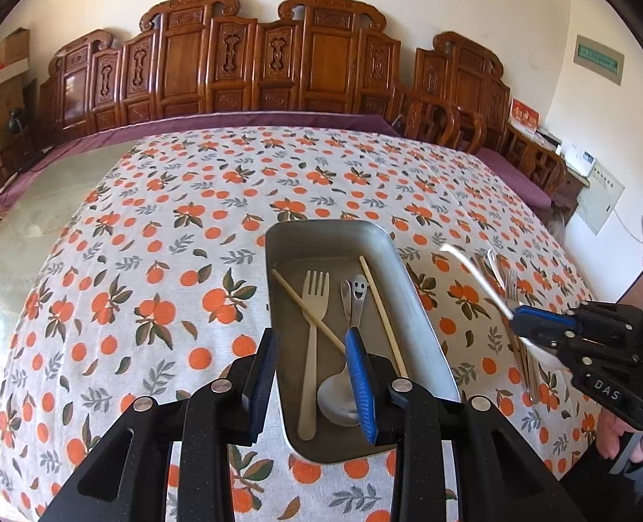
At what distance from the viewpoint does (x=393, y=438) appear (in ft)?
0.209

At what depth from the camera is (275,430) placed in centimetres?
17.0

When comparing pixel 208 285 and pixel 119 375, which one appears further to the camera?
pixel 208 285

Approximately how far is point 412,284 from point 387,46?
135.7cm

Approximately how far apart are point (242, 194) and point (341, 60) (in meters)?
1.094

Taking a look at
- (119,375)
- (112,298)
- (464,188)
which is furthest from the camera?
(464,188)

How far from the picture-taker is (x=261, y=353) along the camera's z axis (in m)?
0.098

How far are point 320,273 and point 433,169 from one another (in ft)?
1.499

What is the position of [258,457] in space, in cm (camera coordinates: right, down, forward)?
(-4.5, 14.5, 15.2)

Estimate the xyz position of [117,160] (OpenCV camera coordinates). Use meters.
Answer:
(-0.458, -0.234, 0.439)

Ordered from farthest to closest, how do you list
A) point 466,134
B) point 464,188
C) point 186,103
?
point 186,103, point 466,134, point 464,188

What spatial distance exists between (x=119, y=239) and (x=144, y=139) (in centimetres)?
42.0

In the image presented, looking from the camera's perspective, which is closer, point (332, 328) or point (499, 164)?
point (332, 328)

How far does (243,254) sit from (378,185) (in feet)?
0.904

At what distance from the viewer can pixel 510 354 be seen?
0.239 metres

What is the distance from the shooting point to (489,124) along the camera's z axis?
4.052ft

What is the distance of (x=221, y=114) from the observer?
1.011 metres

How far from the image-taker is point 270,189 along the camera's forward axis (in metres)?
0.390

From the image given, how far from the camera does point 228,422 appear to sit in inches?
2.54

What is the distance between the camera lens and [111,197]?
342 millimetres

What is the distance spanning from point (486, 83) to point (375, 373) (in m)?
1.780

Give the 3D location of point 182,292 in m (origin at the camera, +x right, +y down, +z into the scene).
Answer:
(-0.142, 0.032, 0.243)

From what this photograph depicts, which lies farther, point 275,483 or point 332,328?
point 332,328
